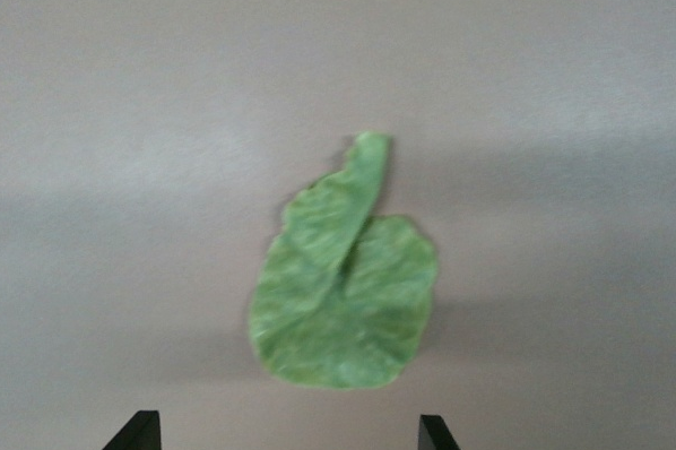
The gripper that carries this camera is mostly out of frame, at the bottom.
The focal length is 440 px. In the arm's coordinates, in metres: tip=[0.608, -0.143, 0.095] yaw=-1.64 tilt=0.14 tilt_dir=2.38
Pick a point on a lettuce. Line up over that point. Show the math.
Lettuce: pixel (343, 301)
Spot straight below the gripper: (314, 344)
Offset right in the image: about 0.017 m
Offset up in the image: about 0.025 m
Image right, in the arm's axes = (cos(yaw), sin(yaw)) = (cos(-1.64), sin(-1.64)) = (-0.069, -0.998)
Image up, in the arm's axes = (-sin(yaw), cos(yaw)) = (0.998, -0.069)
Move = offset right * image right + offset up * image up = 0.017 * (-0.069, -0.998) + 0.025 * (0.998, -0.069) = (0.024, -0.019) m
Target = tip + move = (0.608, -0.143) + (0.024, -0.019) = (0.632, -0.162) m
Length of the move = sqrt(0.024^2 + (-0.019)^2) = 0.031 m
Lined up before the move (within 0.02 m)? 0.031 >= 0.02, so no
